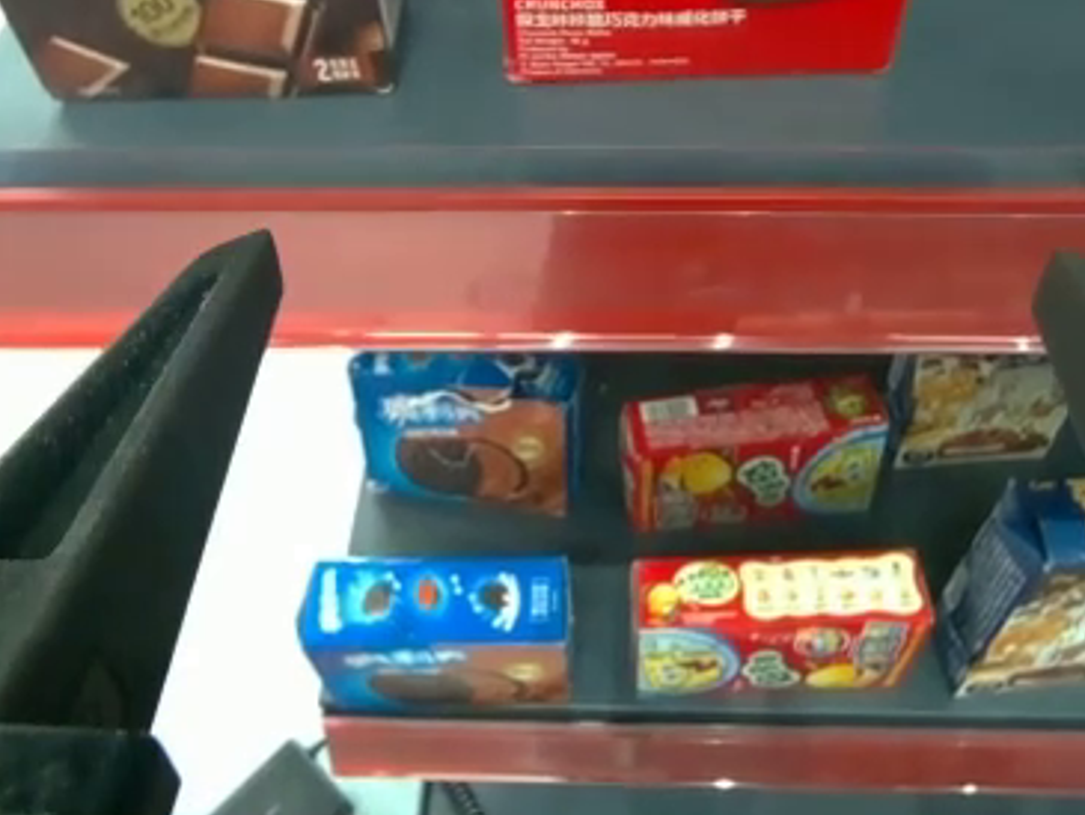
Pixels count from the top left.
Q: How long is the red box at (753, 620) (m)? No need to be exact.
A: 0.15 meters
